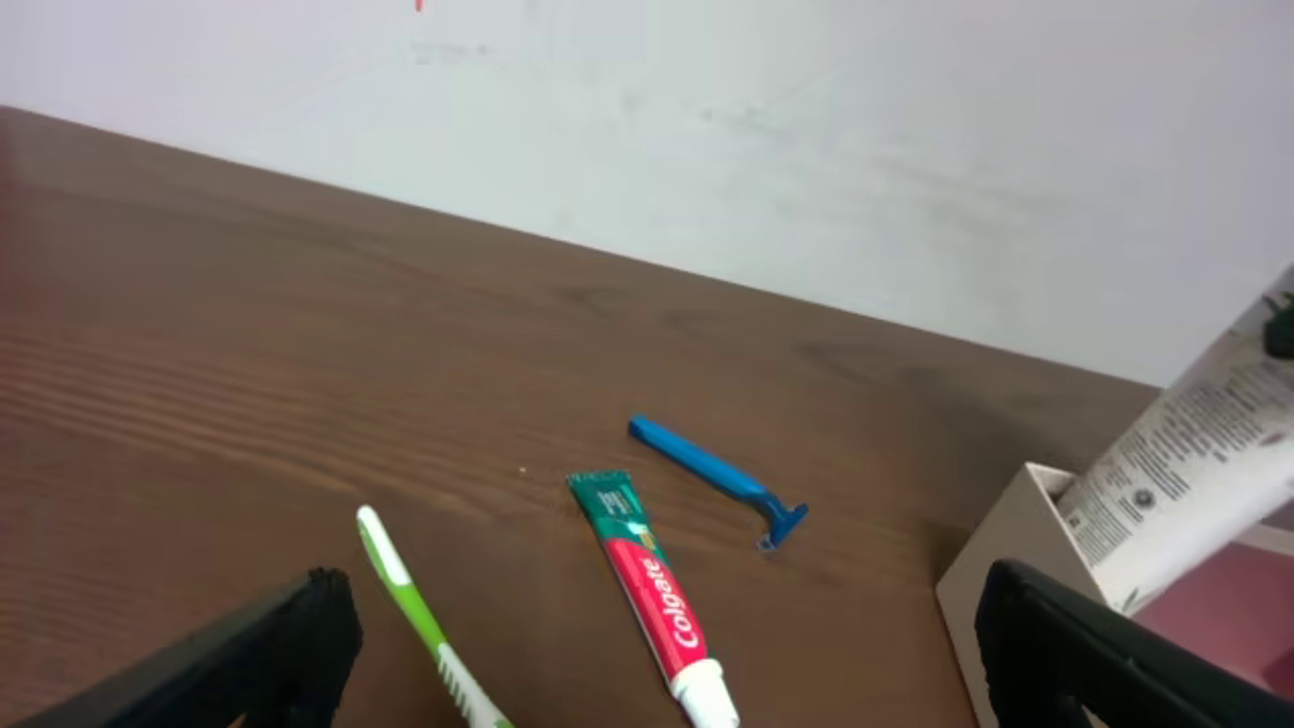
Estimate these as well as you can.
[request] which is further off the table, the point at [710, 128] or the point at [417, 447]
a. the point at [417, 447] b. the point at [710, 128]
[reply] b. the point at [710, 128]
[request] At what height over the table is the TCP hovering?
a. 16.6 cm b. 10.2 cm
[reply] a. 16.6 cm
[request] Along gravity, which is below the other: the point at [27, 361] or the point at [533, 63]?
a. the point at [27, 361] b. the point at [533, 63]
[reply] a. the point at [27, 361]
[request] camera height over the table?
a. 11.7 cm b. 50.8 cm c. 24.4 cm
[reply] c. 24.4 cm
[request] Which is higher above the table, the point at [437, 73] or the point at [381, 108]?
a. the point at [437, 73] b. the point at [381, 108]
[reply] a. the point at [437, 73]
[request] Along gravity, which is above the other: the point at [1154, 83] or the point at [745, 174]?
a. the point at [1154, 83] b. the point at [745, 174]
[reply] a. the point at [1154, 83]
